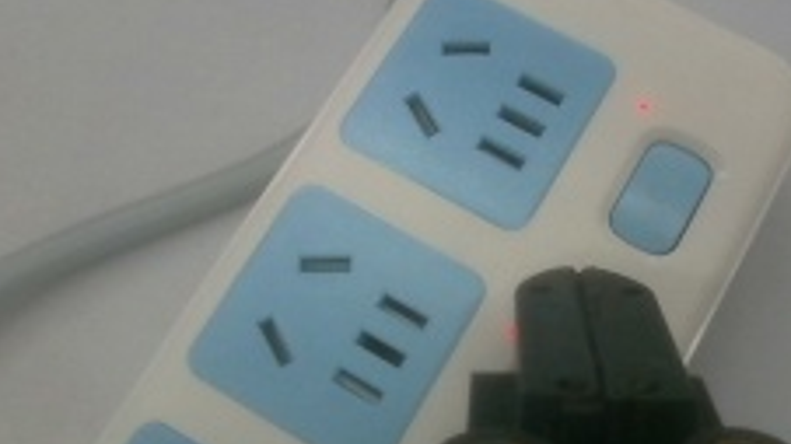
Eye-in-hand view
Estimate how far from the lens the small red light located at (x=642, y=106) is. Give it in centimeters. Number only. 12.1
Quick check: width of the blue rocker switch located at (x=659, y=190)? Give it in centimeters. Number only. 1.1
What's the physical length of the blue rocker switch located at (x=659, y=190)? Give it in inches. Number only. 0.7
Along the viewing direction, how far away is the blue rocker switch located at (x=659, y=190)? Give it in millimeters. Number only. 117
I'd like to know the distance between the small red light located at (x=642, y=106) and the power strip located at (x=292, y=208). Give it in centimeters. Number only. 5.7
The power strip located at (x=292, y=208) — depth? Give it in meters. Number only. 0.117
